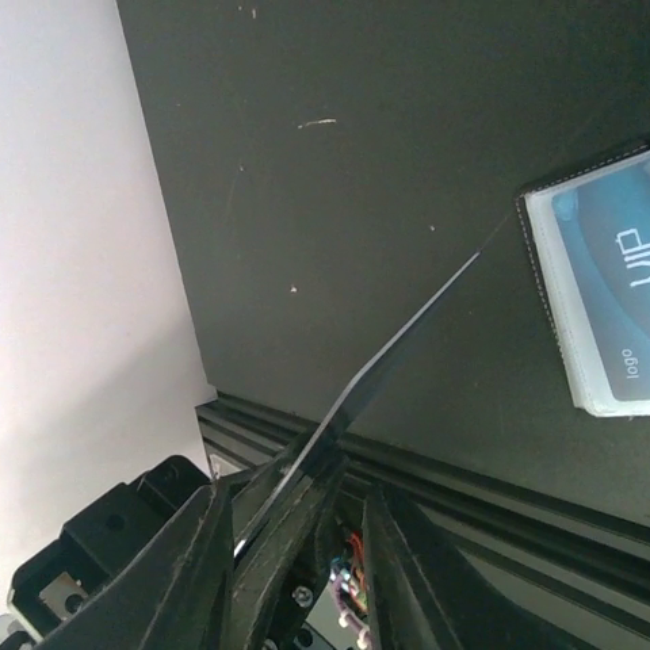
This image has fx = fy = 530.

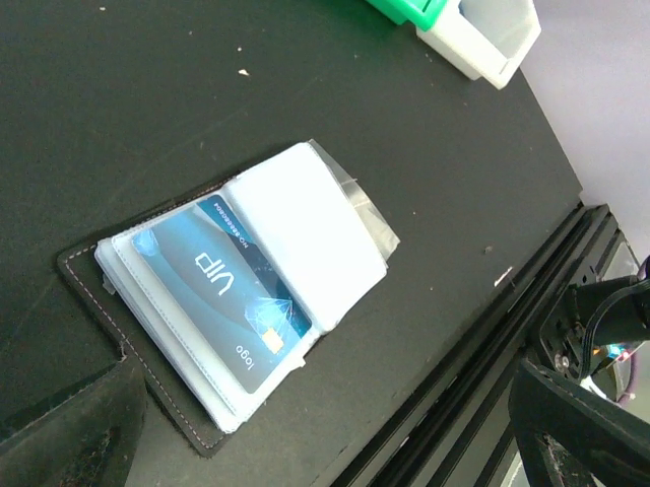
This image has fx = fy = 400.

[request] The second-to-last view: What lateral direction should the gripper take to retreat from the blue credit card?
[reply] Left
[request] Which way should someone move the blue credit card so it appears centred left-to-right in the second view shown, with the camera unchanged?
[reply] Right
